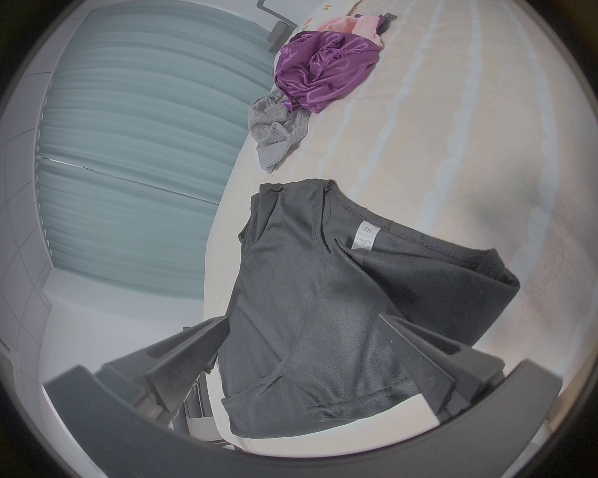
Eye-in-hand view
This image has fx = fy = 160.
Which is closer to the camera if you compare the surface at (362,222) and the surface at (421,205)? surface at (421,205)
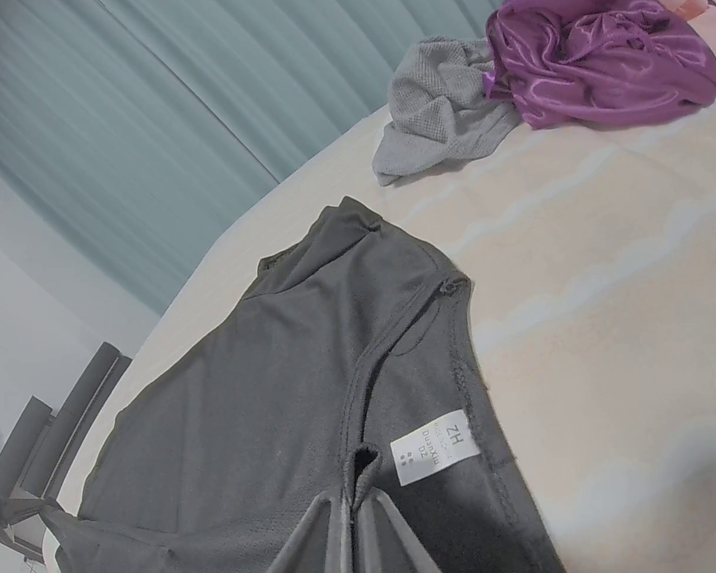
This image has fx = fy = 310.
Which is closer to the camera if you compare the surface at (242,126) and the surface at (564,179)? surface at (564,179)
